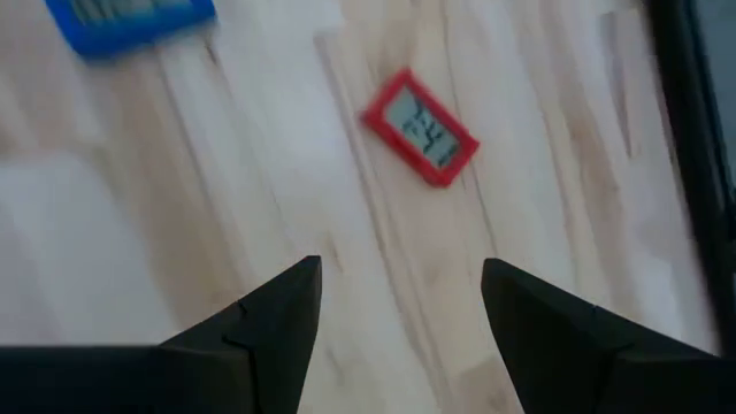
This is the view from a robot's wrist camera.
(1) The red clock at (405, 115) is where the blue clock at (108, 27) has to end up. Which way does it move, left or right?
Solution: right
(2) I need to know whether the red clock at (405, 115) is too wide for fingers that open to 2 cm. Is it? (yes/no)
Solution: Yes.
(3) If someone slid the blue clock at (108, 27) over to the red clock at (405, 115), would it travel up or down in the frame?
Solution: down
